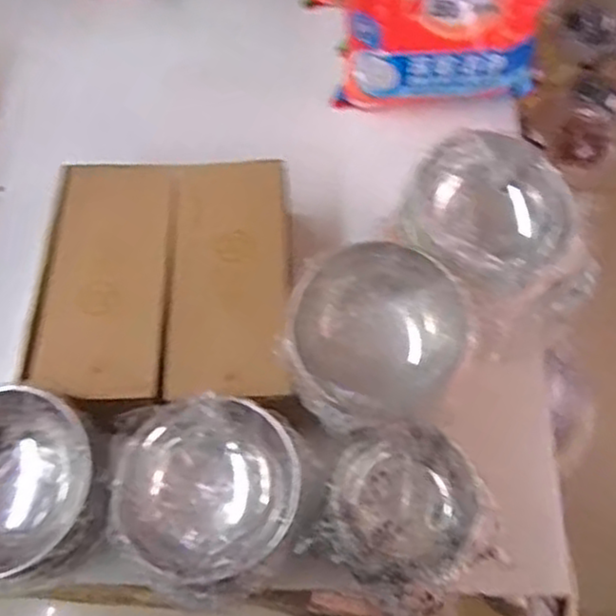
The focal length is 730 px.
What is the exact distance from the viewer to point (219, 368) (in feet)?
2.410

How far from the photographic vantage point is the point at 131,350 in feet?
2.440

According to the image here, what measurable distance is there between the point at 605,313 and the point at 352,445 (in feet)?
4.134

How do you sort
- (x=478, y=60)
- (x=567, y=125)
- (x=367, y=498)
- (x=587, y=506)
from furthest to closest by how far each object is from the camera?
(x=587, y=506)
(x=567, y=125)
(x=478, y=60)
(x=367, y=498)

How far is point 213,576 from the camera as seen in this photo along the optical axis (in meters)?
0.621

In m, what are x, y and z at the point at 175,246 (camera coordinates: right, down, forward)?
(-0.140, -0.066, 0.779)

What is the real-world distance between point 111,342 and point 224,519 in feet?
0.700

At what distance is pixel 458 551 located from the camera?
606 millimetres

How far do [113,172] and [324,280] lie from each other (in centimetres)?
28.4

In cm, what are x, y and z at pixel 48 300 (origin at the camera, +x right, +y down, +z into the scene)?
(-26.4, -0.9, 76.1)

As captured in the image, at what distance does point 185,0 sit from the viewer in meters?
1.115

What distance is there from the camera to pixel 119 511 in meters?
0.649

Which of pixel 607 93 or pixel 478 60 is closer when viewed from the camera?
pixel 478 60

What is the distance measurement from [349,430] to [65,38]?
788 mm

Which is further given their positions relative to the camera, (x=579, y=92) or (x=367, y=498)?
(x=579, y=92)

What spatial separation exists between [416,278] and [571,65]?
70.9 cm

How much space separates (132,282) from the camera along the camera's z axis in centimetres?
76.7

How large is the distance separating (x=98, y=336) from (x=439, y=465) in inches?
14.09

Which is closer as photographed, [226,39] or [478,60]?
[478,60]

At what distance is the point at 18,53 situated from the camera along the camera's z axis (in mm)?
1075

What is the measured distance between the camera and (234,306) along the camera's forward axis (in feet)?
2.485

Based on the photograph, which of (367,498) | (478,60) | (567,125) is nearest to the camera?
(367,498)

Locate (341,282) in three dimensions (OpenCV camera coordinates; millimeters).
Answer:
(33, -25, 712)
